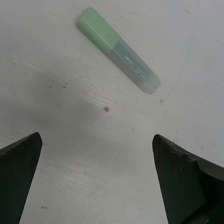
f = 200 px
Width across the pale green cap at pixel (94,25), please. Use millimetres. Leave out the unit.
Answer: 25
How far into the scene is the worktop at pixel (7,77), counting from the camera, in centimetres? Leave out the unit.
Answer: 20.9
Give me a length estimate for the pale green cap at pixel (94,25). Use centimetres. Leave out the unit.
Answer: 4.6
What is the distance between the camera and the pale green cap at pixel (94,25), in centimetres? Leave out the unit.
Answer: 21.1
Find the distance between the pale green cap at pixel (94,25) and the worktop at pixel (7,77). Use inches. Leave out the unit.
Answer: 4.2
